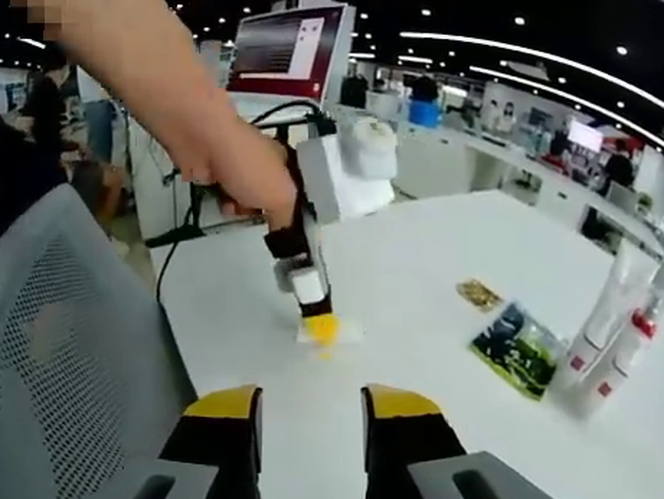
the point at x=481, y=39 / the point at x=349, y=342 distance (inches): 225.5
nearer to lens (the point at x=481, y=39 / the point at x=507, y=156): point at x=507, y=156
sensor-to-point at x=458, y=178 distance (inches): 102.9
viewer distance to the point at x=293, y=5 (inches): 21.8
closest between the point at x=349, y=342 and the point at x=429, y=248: point at x=349, y=342
